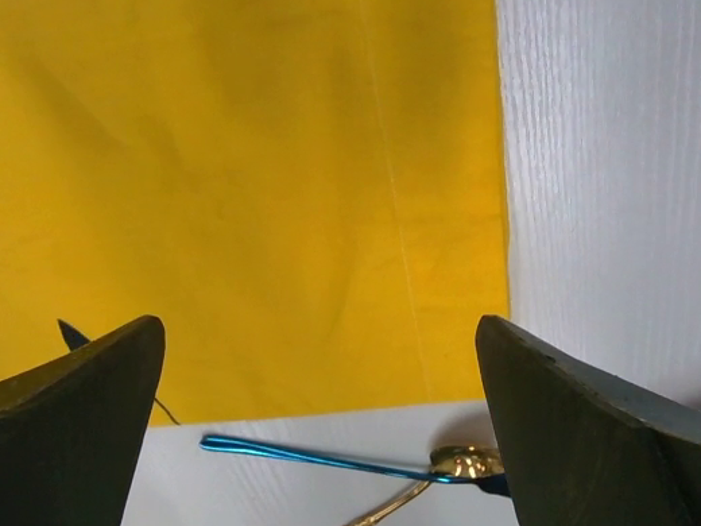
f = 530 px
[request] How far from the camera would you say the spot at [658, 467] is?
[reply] 0.071 meters
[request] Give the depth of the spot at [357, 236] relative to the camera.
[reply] 0.221 meters
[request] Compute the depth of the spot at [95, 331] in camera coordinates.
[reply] 0.261 meters
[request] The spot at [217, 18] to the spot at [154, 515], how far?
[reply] 0.315 meters
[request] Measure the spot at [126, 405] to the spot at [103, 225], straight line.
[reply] 0.131 meters
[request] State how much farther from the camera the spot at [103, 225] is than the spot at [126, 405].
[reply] 0.107 meters
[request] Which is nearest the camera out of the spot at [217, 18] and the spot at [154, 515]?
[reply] the spot at [217, 18]
